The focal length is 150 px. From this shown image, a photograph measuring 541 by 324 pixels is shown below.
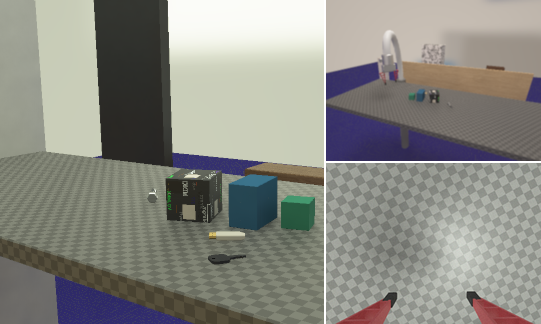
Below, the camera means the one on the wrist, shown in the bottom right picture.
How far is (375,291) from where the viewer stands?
0.242 metres

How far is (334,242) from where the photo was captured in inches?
9.29

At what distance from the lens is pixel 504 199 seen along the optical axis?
0.243 metres

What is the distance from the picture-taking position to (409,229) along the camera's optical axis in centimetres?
23.9

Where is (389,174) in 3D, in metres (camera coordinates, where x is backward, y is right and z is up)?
(-0.234, -0.067, 0.108)

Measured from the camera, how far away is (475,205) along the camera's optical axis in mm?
242

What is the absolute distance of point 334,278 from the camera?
23.9cm

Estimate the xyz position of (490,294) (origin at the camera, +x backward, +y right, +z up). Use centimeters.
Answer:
(-25.0, 9.5, -8.6)

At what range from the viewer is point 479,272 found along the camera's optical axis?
0.812 ft

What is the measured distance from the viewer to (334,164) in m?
0.230

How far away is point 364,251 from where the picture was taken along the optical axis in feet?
0.782
